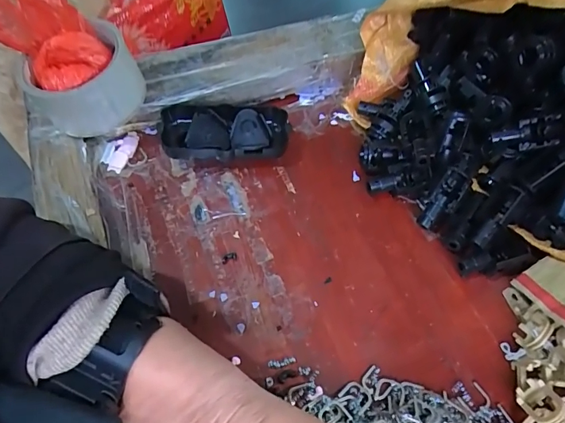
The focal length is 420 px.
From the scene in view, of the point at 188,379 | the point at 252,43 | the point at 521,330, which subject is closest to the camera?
the point at 188,379

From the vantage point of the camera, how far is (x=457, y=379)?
283mm

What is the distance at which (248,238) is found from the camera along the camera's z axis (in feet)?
1.093

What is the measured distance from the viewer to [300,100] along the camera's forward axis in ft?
1.386

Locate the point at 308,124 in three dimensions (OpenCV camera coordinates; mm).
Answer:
(25, -85, 406)

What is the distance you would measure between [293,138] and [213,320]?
18.8 centimetres

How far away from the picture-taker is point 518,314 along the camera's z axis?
311mm

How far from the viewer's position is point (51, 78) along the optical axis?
0.325 m

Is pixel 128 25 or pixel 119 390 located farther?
pixel 128 25

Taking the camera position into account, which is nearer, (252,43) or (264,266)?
(264,266)

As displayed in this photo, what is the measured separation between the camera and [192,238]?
1.082 ft

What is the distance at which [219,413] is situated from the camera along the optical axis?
0.202 meters

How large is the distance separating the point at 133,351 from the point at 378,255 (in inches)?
7.73

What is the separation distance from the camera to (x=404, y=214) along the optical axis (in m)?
0.355

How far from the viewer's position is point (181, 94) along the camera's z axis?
1.246 feet

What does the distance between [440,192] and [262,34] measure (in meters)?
0.238

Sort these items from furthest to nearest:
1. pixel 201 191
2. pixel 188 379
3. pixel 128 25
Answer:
pixel 128 25
pixel 201 191
pixel 188 379

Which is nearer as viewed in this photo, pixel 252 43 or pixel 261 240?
pixel 261 240

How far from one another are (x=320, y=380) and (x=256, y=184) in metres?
0.170

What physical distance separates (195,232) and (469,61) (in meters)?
0.270

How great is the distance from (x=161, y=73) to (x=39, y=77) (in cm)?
10.1

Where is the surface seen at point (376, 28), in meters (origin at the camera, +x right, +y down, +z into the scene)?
(0.085, -0.166, 0.377)

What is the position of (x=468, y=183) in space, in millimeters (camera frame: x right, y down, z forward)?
(150, -22, 337)
